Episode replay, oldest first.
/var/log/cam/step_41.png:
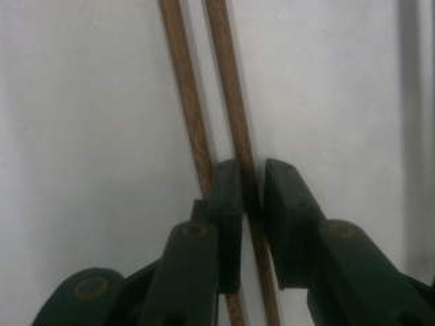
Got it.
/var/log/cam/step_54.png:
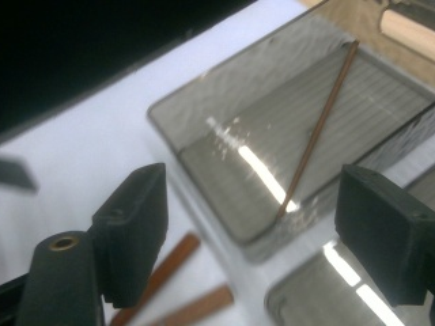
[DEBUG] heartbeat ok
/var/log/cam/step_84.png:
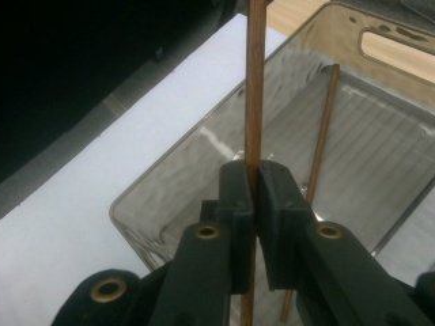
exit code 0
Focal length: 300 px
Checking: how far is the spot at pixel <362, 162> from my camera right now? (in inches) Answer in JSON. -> {"result_in": 10.2}
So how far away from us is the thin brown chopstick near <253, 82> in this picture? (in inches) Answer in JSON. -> {"result_in": 3.2}
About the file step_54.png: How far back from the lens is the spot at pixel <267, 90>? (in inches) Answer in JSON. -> {"result_in": 13.4}
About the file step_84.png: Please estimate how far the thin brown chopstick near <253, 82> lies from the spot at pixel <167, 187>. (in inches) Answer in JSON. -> {"result_in": 7.5}
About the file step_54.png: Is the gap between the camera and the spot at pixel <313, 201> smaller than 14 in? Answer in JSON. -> {"result": true}
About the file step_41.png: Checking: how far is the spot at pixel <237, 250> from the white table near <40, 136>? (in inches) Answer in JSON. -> {"result_in": 3.3}
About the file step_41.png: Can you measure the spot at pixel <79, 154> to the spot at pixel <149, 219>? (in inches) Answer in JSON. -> {"result_in": 1.4}
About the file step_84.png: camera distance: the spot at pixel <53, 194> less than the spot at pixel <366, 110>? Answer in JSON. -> {"result": false}
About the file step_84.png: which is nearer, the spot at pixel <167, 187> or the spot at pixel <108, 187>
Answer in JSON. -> {"result": "spot at pixel <167, 187>"}
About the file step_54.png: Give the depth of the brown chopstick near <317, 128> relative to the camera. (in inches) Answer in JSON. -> {"result_in": 11.9}
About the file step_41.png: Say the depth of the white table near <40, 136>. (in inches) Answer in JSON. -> {"result_in": 4.2}
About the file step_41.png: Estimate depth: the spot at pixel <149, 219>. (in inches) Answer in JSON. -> {"result_in": 4.5}
